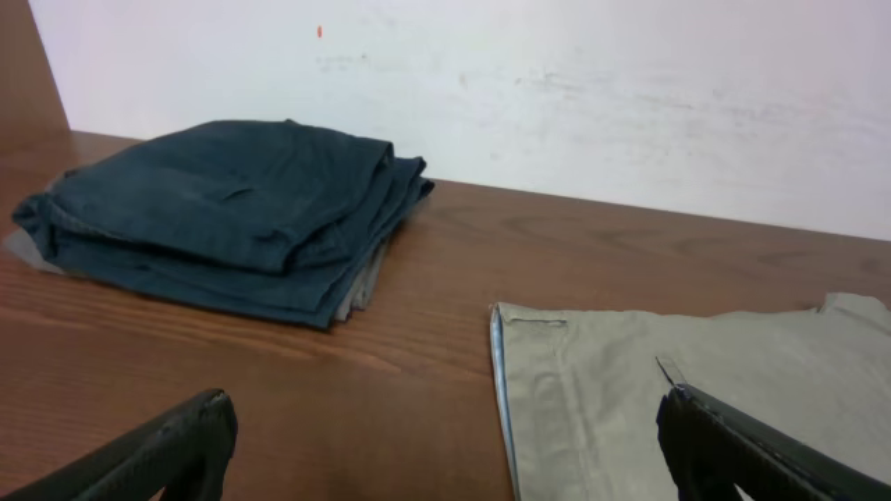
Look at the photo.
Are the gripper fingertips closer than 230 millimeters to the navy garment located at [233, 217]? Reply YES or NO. NO
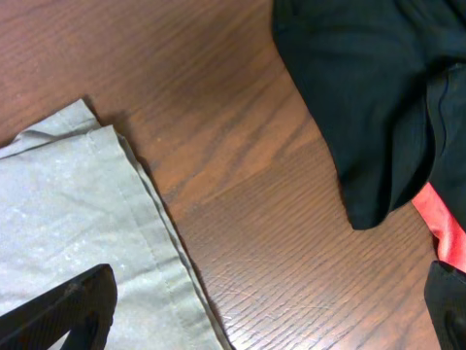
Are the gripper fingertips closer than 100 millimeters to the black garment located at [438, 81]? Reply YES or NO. NO
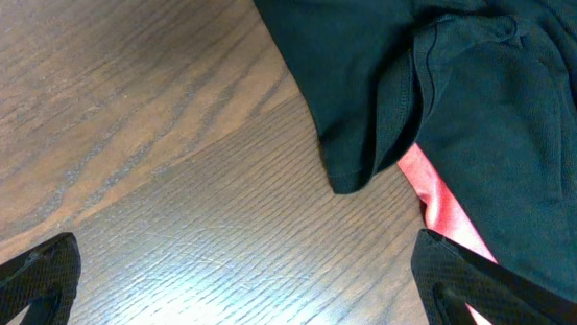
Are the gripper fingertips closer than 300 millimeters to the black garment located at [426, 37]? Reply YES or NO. YES
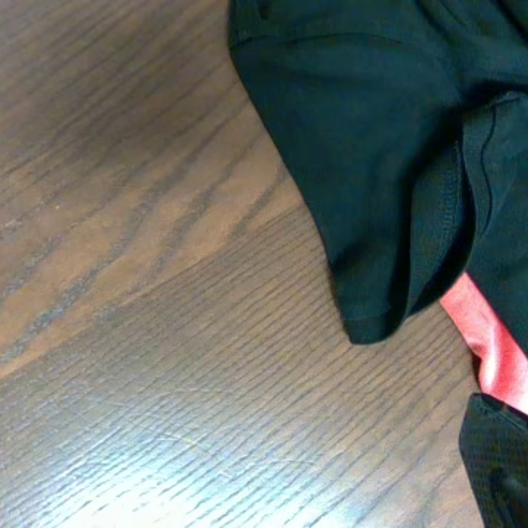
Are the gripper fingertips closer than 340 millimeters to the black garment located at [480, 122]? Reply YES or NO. YES
